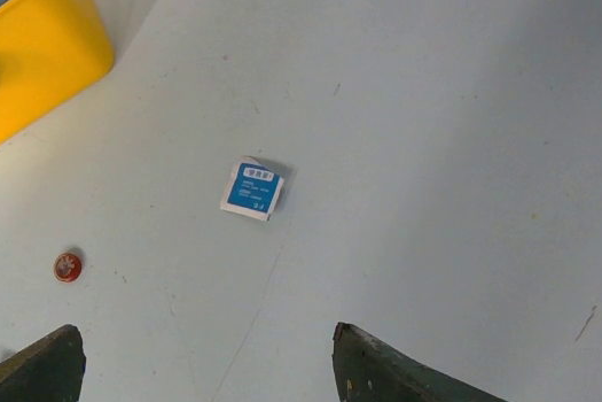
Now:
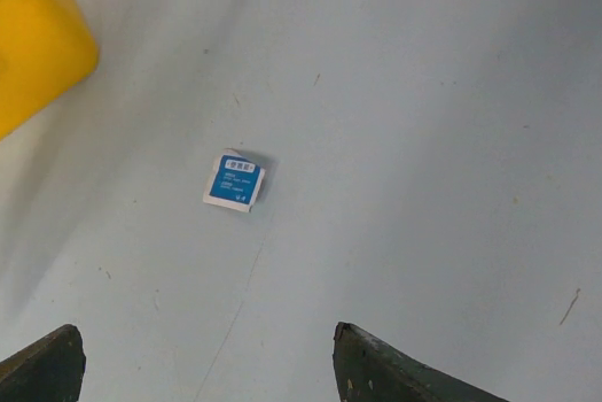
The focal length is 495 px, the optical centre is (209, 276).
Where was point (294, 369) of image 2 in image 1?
[309, 378]
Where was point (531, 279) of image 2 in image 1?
[548, 297]
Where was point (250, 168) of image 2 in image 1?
[269, 176]
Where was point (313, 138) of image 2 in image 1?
[333, 147]
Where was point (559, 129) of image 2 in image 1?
[580, 147]
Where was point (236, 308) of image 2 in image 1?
[252, 316]
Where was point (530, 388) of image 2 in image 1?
out of view
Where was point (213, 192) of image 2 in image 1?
[231, 199]
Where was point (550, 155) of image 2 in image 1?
[571, 173]
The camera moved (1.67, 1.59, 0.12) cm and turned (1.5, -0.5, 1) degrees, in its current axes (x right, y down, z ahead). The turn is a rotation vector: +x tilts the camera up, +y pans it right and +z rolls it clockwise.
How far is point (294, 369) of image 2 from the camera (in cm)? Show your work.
Same point in image 1: (309, 378)
Lens distortion: small
Without the rotation = (309, 378) rotated by (-1.5, 0.5, -1) degrees = (316, 390)
Disparity in x = 316 − 294 = 22 px
Pixels from centre = 316 − 209 = 107 px
Depth = (focal length × move right − pixels from centre × move ahead) / disparity = (495 × 1.67 − 107 × 0.12) / 22 = (826.65 − 12.84) / 22 = 813.81 / 22 = 37.0 cm
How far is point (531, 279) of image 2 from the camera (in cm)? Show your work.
Same point in image 1: (548, 297)
Lens distortion: small
Without the rotation = (548, 297) rotated by (-1.5, 0.5, -1) degrees = (555, 304)
Disparity in y = 304 − 279 = 25 px
Pixels from centre = 304 − 276 = 28 px
Depth = (focal length × move down − pixels from centre × move ahead) / disparity = (495 × 1.59 − 28 × 0.12) / 25 = (787.05 − 3.36) / 25 = 783.69 / 25 = 31.3 cm
